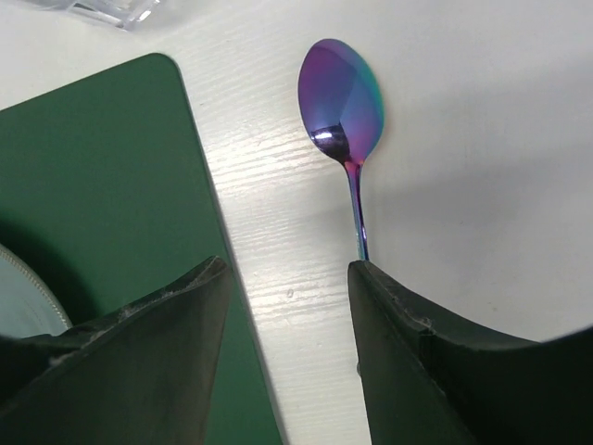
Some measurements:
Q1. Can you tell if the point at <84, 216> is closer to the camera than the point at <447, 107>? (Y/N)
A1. N

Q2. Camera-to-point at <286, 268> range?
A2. About 227 millimeters from the camera.

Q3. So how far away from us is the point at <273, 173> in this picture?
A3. Approximately 218 millimeters.

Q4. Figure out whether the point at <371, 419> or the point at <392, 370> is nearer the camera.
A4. The point at <392, 370> is closest.

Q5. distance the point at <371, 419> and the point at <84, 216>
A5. About 225 millimeters.

